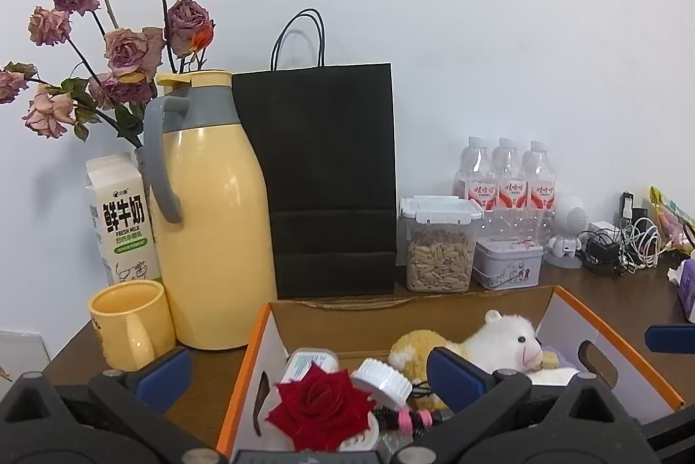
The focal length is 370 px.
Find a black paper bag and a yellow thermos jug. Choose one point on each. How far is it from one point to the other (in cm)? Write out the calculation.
Black paper bag: pixel (319, 128), depth ≈ 46.7 cm
Yellow thermos jug: pixel (209, 206), depth ≈ 36.0 cm
Gap in the image plane ≈ 16.5 cm
Depth gap = 46.7 - 36.0 = 10.7 cm
Distance = sqrt(gap in the image plane^2 + depth gap^2) = sqrt(16.5^2 + 10.7^2) = 19.7 cm
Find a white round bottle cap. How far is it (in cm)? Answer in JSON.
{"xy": [388, 385], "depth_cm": 21.1}
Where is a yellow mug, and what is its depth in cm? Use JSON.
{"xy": [130, 313], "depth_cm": 34.3}
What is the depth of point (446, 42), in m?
0.507
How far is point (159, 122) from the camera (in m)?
0.295
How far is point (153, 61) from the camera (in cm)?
36.7
